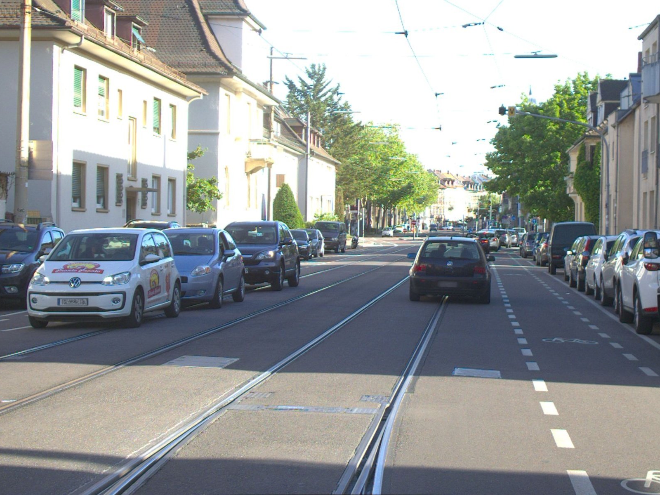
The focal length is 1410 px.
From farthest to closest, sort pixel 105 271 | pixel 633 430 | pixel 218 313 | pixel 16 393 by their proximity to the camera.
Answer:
pixel 218 313 → pixel 105 271 → pixel 16 393 → pixel 633 430

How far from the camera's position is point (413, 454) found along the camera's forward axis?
980 centimetres

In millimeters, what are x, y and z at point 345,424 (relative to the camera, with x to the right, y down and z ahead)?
(124, 1367, 11007)

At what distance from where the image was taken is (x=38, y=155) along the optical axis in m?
36.4

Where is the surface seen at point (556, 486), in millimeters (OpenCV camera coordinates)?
(1395, 1464, 8723)

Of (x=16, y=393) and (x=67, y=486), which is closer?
(x=67, y=486)

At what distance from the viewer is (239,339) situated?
18.6m

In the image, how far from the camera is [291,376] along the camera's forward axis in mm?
14679

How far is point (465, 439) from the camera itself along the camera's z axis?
10.4m

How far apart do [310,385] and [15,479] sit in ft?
18.7

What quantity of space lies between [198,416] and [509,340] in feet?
30.8

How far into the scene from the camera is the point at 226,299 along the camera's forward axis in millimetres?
25412

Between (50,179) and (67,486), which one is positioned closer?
(67,486)

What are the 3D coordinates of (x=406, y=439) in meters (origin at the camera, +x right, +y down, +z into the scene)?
(0.56, 1.40, 10.38)

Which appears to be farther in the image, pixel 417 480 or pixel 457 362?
pixel 457 362

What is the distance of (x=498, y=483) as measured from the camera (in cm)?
867

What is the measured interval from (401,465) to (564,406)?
3.83m

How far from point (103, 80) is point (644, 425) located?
1334 inches

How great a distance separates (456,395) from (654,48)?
44.5 meters

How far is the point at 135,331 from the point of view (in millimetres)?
19685

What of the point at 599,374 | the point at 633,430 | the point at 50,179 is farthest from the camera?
the point at 50,179

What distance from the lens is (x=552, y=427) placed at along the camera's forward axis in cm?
1128

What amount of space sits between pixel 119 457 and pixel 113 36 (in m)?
39.0
